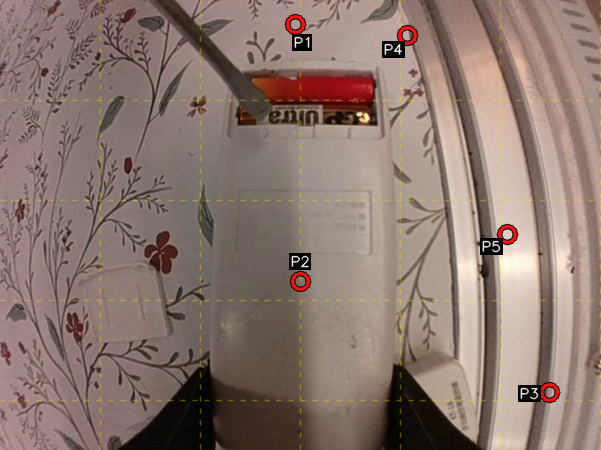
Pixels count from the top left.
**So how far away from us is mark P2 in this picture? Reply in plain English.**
It's 85 mm away.

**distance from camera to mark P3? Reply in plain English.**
98 mm, roughly.

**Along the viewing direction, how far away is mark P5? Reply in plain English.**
110 mm or so.

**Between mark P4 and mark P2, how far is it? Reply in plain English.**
Close to 121 mm.

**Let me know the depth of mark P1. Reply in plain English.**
Looks like 134 mm.

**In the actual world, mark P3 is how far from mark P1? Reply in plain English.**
Somewhere around 208 mm.

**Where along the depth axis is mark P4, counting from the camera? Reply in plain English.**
Roughly 125 mm from the viewpoint.

